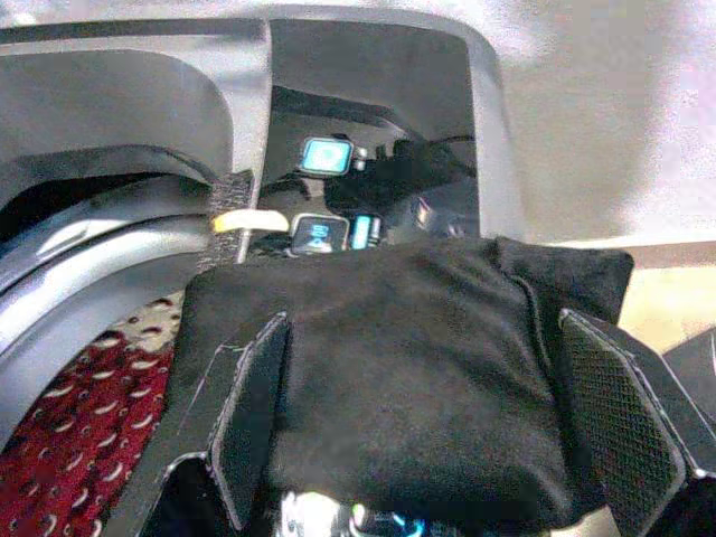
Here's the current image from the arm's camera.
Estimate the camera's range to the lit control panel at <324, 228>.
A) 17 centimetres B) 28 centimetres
A
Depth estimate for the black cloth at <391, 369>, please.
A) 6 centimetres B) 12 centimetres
B
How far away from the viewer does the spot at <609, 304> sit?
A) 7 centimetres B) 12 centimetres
B
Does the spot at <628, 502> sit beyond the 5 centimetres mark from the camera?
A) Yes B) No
A
